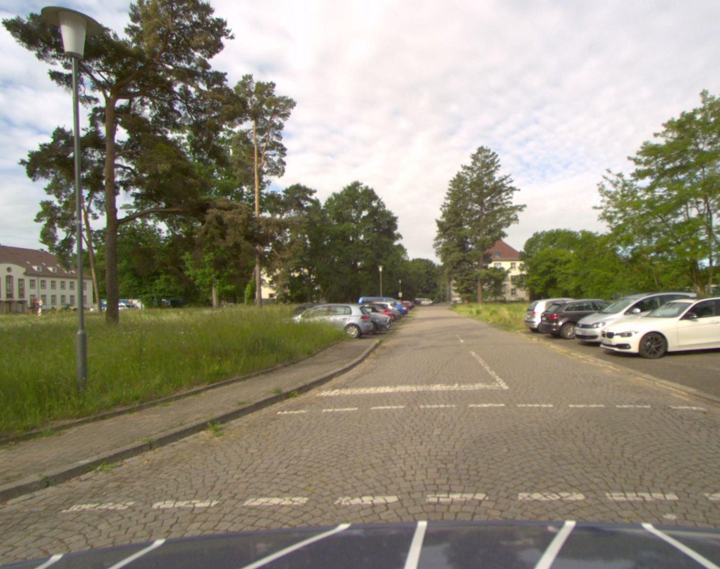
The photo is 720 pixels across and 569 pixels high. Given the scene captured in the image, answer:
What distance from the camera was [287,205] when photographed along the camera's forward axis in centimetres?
6651

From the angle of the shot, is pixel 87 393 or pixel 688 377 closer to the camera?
pixel 87 393

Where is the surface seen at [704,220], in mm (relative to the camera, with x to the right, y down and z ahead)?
(14840, -2774, 16933)

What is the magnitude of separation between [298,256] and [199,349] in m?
60.1

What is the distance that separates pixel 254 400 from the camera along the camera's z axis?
7.72 metres

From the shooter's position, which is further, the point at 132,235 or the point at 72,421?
the point at 132,235

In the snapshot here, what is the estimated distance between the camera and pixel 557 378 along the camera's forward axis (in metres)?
8.46

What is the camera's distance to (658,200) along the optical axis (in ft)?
62.8

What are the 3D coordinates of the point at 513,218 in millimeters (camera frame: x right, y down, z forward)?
(27024, -11392, 73431)

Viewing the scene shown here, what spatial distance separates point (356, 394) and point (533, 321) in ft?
40.2

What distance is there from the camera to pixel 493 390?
24.5 ft

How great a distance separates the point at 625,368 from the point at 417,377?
4.91m

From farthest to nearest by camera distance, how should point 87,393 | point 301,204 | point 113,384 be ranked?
point 301,204 > point 113,384 > point 87,393

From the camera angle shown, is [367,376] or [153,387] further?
[367,376]

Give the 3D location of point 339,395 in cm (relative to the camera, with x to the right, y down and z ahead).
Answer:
(-33, 208, 821)

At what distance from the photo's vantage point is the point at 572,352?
12.3 meters

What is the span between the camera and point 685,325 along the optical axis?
954 cm

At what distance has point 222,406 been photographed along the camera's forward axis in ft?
24.0

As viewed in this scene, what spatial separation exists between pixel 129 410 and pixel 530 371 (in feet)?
24.9

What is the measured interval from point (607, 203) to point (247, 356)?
53.8 feet

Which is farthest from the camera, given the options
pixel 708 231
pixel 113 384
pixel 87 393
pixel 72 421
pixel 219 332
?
pixel 708 231

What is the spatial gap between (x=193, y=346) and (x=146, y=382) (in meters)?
2.87

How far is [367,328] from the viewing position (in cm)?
1812
